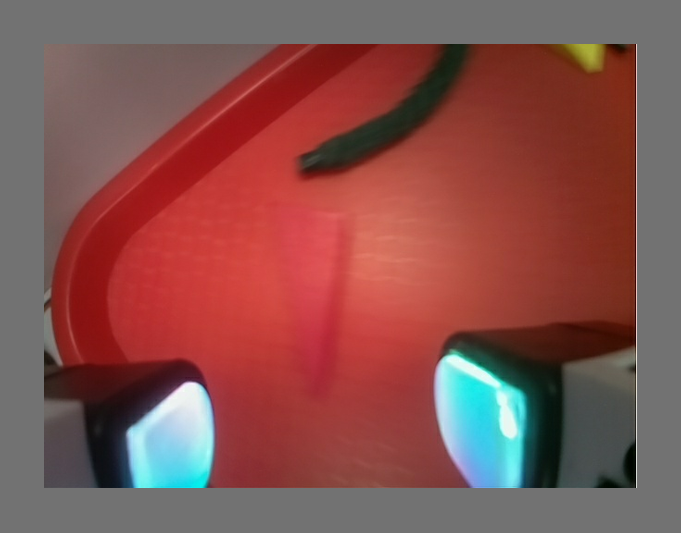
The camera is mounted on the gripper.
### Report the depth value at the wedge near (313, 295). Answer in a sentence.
It's 126 millimetres away.

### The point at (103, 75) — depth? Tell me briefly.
Close to 93 millimetres.

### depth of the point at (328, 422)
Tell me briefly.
Estimated at 121 millimetres.

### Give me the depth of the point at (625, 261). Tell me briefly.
Close to 114 millimetres.

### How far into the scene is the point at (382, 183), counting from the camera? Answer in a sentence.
The depth is 127 millimetres.

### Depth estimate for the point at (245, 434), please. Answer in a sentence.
It's roughly 125 millimetres from the lens.

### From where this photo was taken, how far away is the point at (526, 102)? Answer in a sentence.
Its depth is about 124 millimetres.

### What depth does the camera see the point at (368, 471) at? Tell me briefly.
Estimated at 118 millimetres.

